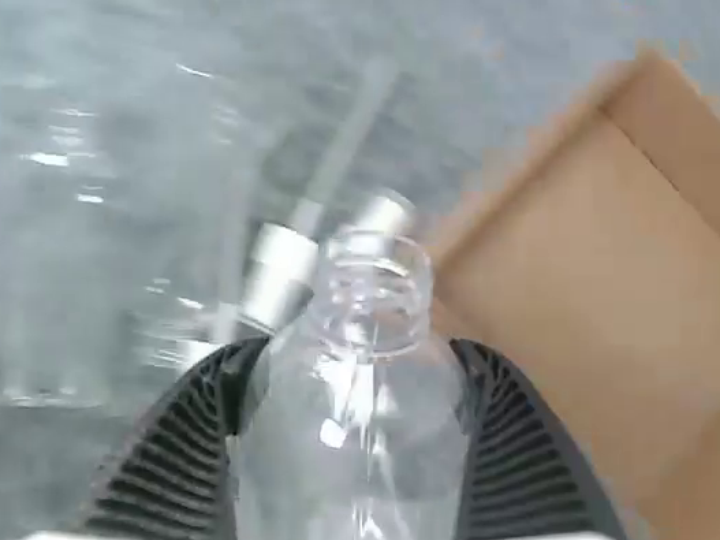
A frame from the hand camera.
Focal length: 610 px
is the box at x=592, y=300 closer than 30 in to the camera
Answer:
Yes
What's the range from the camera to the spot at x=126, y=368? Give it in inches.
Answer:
10.4
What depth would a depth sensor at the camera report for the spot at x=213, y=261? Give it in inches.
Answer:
10.9
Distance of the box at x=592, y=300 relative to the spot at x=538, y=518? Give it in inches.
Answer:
10.7
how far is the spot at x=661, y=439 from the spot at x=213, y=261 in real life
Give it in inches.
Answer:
9.7
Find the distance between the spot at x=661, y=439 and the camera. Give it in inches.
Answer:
12.7
